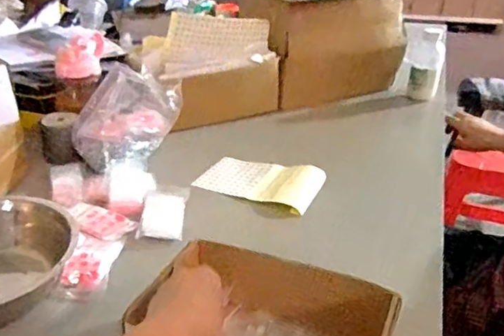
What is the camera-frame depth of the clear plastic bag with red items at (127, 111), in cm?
99.5
